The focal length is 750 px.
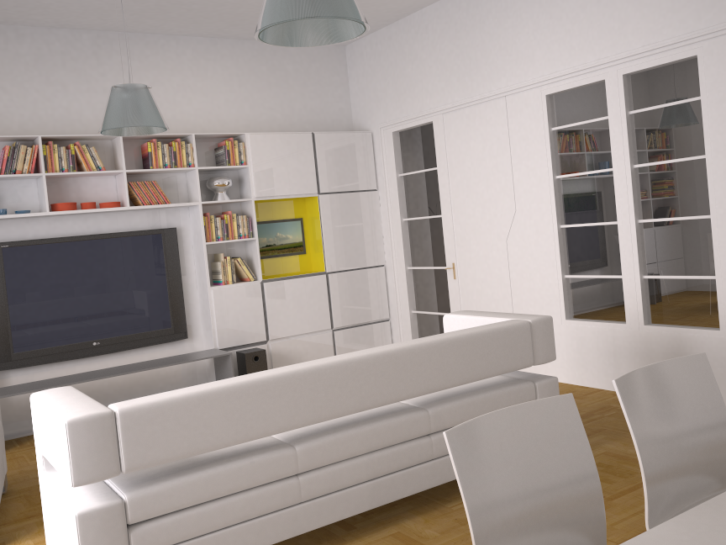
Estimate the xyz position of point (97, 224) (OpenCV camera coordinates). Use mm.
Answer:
(-2422, -435, 6865)

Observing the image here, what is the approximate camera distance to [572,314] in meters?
6.06

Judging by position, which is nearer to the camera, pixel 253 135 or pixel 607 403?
pixel 607 403

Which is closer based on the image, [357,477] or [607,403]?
[357,477]

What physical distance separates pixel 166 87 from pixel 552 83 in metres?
3.72

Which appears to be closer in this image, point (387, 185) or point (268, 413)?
point (268, 413)

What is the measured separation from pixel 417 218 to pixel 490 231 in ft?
3.73

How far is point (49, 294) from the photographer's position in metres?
6.58

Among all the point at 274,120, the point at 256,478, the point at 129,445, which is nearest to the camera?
the point at 129,445

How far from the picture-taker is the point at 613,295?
569 centimetres

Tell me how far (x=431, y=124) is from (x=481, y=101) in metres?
2.27

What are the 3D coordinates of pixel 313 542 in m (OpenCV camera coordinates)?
(-0.23, 1.27, 3.58)

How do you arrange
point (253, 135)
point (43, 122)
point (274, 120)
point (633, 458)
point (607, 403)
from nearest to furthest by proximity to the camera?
point (633, 458)
point (607, 403)
point (43, 122)
point (253, 135)
point (274, 120)

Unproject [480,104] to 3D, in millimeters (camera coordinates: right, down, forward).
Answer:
(1054, -1508, 6620)

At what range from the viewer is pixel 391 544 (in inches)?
136

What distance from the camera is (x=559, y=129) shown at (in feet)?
19.5

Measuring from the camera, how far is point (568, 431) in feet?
6.91

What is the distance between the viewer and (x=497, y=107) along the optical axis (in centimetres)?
643

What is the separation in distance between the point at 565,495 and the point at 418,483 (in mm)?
1742

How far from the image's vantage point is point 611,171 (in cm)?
556

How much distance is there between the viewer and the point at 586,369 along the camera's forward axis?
595cm

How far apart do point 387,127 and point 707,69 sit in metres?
3.66

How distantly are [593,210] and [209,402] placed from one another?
146 inches
